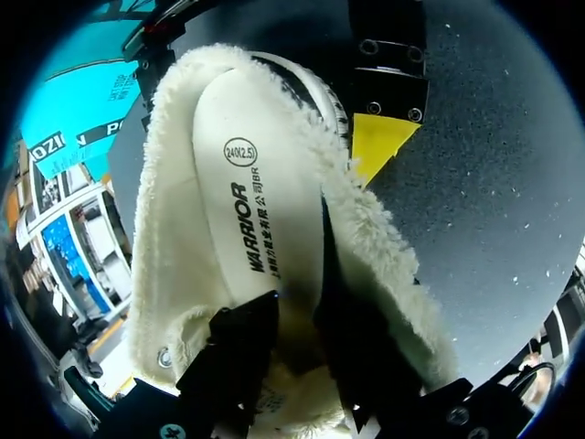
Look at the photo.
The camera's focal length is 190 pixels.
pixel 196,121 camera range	6.8 centimeters
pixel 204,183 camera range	8.2 centimeters
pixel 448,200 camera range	6.4 centimeters
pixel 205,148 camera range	7.4 centimeters
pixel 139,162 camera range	14.2 centimeters
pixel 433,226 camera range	7.2 centimeters
